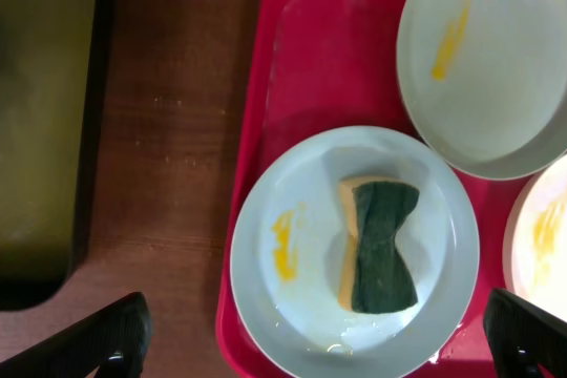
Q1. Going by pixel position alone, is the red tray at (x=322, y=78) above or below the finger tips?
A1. Above

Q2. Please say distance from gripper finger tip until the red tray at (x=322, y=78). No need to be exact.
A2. 20cm

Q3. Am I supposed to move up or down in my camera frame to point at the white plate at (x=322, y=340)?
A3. Down

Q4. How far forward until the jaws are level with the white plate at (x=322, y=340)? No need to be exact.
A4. 11cm

